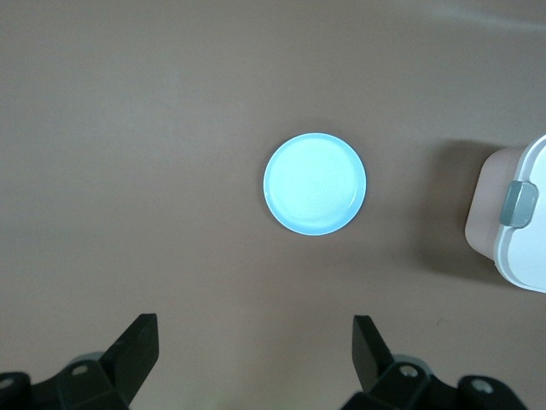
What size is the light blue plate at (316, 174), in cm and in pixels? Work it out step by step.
Real size ≈ 18.6 cm
Edges: (278, 220), (350, 148)
Size in pixels = √((350 - 278)² + (220 - 148)²) = 102 px
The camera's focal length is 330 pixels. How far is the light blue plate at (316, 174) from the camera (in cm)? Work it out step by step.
Distance = focal length × real size / size in pixels = 330 × 18.6 / 102 = 60.2 cm
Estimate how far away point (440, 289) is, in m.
0.65
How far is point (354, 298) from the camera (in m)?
0.65
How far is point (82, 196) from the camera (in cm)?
62.7
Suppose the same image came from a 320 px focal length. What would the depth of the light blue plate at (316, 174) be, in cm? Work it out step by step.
Distance = focal length × real size / size in pixels = 320 × 18.6 / 102 = 58.4 cm
